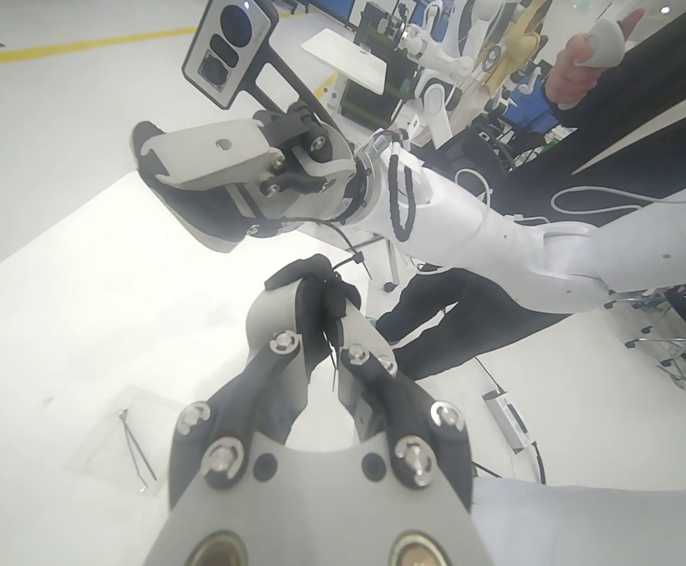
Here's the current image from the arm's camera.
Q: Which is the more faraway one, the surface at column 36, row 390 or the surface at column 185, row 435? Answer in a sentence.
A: Of the surface at column 36, row 390 and the surface at column 185, row 435, the more distant from the viewpoint is the surface at column 36, row 390.
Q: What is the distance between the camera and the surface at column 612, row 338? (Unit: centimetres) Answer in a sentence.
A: The surface at column 612, row 338 appears at a camera distance of 253.9 centimeters.
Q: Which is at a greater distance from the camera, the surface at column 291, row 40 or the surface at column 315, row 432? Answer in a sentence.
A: Between the surface at column 291, row 40 and the surface at column 315, row 432, the greater distance from the camera belongs to the surface at column 291, row 40.
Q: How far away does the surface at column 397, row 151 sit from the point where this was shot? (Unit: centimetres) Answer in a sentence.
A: In this image, the depth of the surface at column 397, row 151 is roughly 18.4 centimeters.
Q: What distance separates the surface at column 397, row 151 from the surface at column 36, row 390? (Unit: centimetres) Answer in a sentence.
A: The 3D distance between the surface at column 397, row 151 and the surface at column 36, row 390 comes to 49.3 centimeters.
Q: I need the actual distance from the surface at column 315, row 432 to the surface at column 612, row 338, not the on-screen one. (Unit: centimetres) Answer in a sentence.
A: Measured in 3D, the distance from the surface at column 315, row 432 to the surface at column 612, row 338 is 334.2 centimeters.
